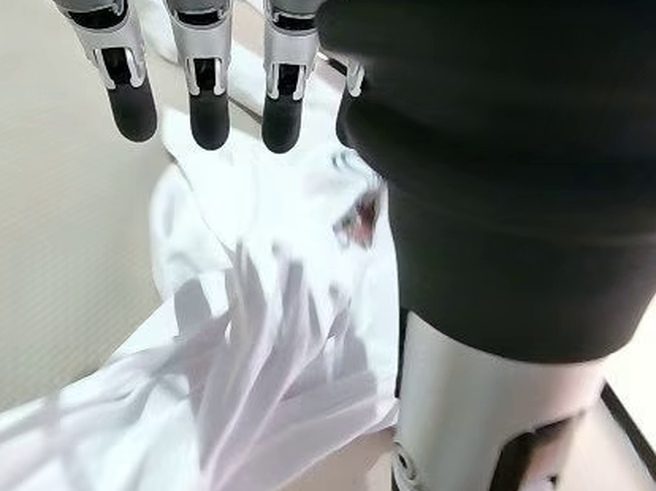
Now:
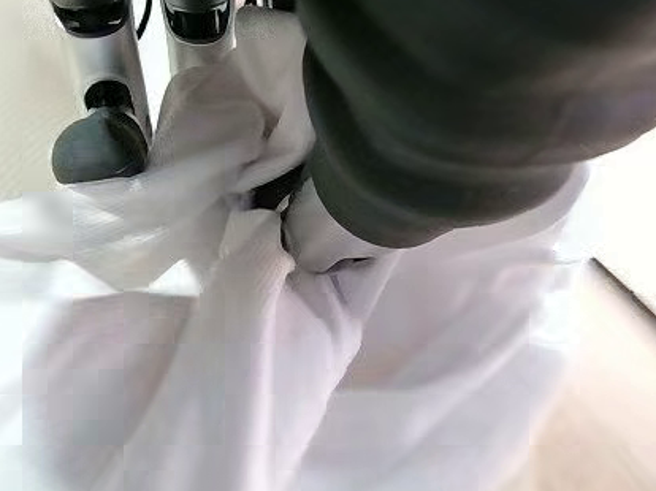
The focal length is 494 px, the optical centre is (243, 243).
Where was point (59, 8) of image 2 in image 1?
on the gripper
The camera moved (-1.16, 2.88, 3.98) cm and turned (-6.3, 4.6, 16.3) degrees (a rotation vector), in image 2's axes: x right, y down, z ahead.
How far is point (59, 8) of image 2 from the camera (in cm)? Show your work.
Same point in image 1: it moves with the camera, so can't triangulate
Depth by eye ~ 10.6 cm
